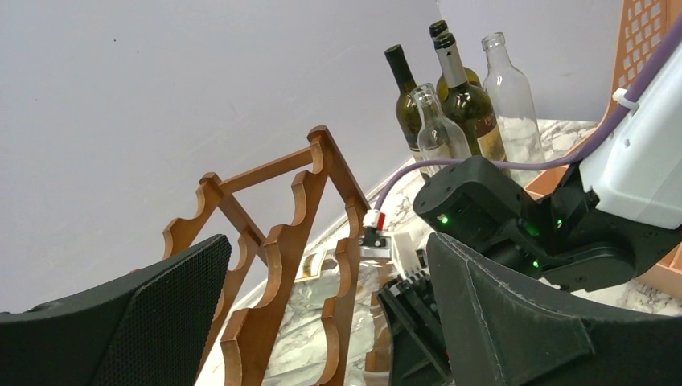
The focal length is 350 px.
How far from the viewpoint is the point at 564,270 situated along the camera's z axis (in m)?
0.251

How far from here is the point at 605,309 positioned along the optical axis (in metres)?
0.071

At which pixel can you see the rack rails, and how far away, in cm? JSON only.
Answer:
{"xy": [281, 265], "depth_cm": 30.0}

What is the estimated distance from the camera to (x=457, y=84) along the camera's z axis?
494mm

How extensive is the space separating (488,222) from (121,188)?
55.6 cm

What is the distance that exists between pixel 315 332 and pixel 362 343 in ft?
0.302

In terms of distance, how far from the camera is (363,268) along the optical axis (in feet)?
1.940

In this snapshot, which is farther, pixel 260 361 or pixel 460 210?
pixel 460 210

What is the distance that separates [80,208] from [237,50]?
1.184ft

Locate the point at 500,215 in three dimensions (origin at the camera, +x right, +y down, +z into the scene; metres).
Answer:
(0.119, 0.014, 0.264)

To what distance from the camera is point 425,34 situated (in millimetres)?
806

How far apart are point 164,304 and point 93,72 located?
1.830ft

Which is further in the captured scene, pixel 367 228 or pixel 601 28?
pixel 601 28

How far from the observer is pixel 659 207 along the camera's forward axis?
0.211m

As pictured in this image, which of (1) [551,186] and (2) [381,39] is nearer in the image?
(1) [551,186]

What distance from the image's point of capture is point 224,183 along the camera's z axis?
55.2 cm

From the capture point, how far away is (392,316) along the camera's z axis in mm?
330

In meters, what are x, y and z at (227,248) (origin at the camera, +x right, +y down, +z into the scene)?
(-0.049, 0.022, 0.147)
